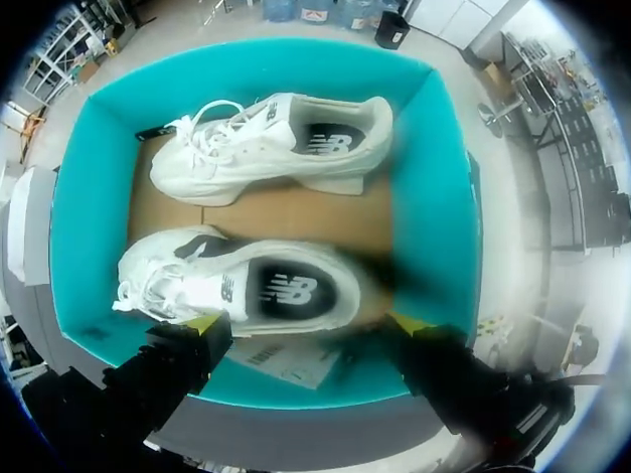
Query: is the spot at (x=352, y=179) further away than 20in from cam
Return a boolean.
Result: False
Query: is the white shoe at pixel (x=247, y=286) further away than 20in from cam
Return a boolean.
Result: False
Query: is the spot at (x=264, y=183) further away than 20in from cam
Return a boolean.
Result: False
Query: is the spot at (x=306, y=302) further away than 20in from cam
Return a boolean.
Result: False
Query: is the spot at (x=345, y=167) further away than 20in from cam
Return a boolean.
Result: False
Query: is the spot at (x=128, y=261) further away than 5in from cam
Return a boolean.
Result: True
